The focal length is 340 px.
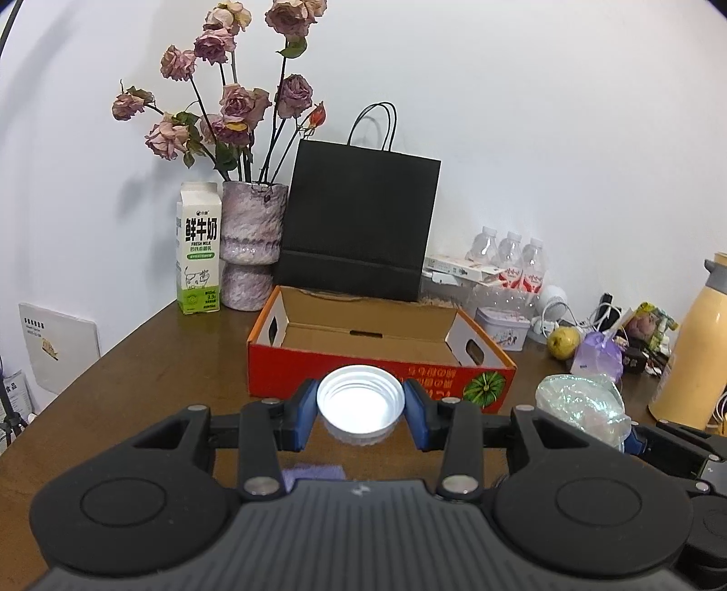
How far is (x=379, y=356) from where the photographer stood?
0.53m

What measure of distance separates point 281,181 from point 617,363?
75.4 cm

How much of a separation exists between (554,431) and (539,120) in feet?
2.56

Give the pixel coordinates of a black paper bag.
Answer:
(358, 227)

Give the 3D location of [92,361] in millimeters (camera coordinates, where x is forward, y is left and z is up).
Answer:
(752, 789, -173)

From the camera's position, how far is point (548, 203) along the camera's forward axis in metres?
0.68

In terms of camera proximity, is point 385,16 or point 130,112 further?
point 385,16

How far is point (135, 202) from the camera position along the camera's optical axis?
2.109 feet

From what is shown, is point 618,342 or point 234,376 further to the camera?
point 618,342

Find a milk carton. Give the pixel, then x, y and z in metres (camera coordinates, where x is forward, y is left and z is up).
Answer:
(198, 247), at (0.531, 0.280, 0.094)

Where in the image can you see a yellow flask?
(693, 345)

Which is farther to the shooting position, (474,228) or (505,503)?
(474,228)

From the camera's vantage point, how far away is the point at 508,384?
39.7cm

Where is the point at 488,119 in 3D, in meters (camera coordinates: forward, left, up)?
(0.617, -0.271, 0.393)

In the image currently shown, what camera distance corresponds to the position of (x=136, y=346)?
41.8 cm

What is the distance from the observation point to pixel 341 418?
0.13 meters

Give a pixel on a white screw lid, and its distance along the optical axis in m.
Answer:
(361, 400), 0.139 m

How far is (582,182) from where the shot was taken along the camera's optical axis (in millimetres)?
659

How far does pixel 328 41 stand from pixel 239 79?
0.20 m

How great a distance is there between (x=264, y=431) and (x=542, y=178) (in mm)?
789

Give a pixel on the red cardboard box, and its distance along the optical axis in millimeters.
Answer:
(303, 367), 361 millimeters

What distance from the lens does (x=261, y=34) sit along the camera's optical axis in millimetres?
538
